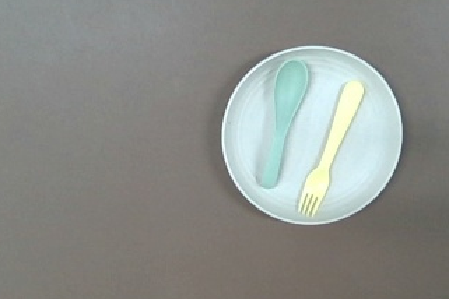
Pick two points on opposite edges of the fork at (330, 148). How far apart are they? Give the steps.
Physical size: about 16.3 cm
Edge pixels: (304, 215), (358, 81)
Size in pixels = sqrt((358 - 304)^2 + (215 - 81)^2) = 144 px
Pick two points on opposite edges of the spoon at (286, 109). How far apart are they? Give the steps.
Physical size: about 14.0 cm
Edge pixels: (276, 183), (294, 60)
Size in pixels = sqrt((294 - 276)^2 + (183 - 60)^2) = 124 px
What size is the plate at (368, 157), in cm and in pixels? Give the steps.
Physical size: about 20.2 cm
Edge pixels: (221, 135), (402, 135)
Size in pixels = 402 - 221 = 181 px
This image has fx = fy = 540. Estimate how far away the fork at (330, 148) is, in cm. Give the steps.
Distance = focal length * physical size / size in pixels = 540 * 16.3 / 144 = 61.1 cm
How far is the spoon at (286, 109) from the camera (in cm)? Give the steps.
Distance = focal length * physical size / size in pixels = 540 * 14.0 / 124 = 61.0 cm
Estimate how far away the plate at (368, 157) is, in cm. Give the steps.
Distance = focal length * physical size / size in pixels = 540 * 20.2 / 181 = 60.3 cm
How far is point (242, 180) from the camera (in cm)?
62.2
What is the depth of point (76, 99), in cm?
61.9
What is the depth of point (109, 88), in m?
0.616
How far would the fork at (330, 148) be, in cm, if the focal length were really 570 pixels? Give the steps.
Distance = focal length * physical size / size in pixels = 570 * 16.3 / 144 = 64.5 cm
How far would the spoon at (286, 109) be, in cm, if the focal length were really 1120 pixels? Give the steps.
Distance = focal length * physical size / size in pixels = 1120 * 14.0 / 124 = 126.5 cm
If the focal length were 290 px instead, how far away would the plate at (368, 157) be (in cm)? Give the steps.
Distance = focal length * physical size / size in pixels = 290 * 20.2 / 181 = 32.4 cm
